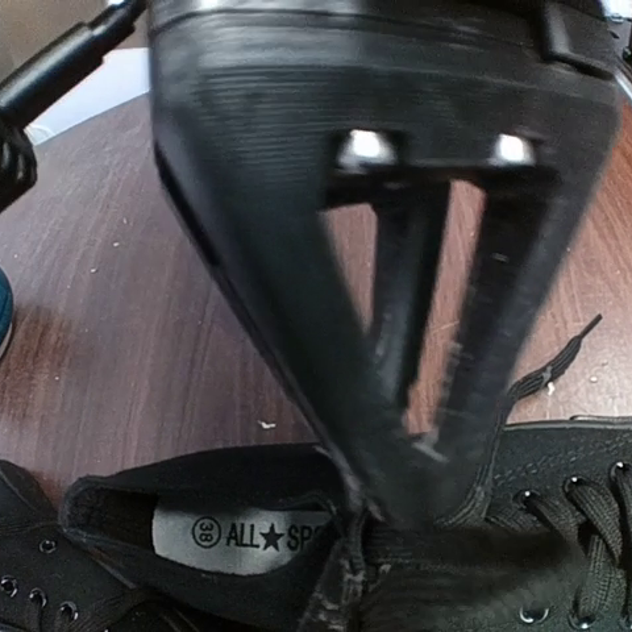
> Moving the shoe at (23, 578) away from the photo's centre by pushing: which side is the pusher on, left or right?
right
> Suppose the picture is reflected across a vertical line. Would the insole at (238, 540) then sit to the right or left of the shoe at (23, 578)?
left
